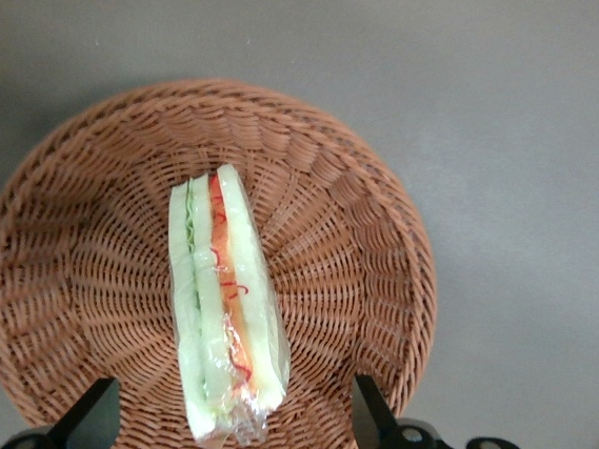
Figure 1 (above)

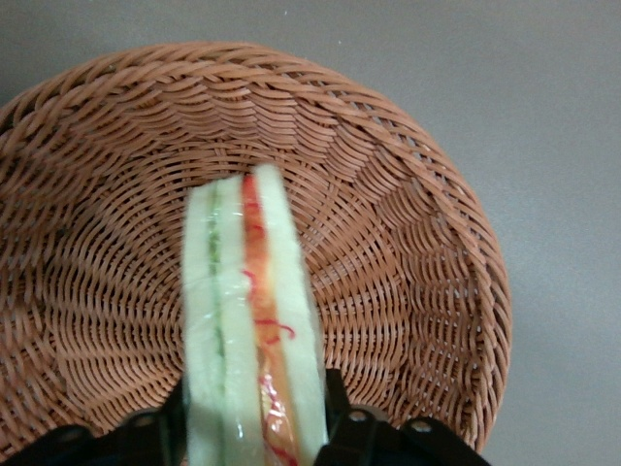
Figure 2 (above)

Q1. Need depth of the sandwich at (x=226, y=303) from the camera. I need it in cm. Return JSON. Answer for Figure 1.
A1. {"result_cm": 20.9}

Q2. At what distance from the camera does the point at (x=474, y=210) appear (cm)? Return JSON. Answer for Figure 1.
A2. {"result_cm": 31.3}

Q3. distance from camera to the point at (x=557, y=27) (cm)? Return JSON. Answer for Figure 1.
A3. {"result_cm": 29.0}

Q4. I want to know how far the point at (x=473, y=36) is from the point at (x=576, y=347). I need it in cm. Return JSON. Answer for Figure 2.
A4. {"result_cm": 21.2}

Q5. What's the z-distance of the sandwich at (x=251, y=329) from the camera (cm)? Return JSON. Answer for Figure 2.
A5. {"result_cm": 14.5}

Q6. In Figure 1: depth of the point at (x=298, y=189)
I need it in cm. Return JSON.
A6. {"result_cm": 28.7}

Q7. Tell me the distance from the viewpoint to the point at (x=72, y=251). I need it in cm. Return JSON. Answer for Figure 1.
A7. {"result_cm": 29.3}

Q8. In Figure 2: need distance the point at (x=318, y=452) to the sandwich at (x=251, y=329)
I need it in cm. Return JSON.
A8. {"result_cm": 6.3}

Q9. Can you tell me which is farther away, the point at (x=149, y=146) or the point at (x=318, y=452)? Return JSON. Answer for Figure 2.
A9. {"result": "point at (x=149, y=146)"}

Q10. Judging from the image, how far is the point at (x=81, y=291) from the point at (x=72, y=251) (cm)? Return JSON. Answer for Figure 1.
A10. {"result_cm": 3.0}

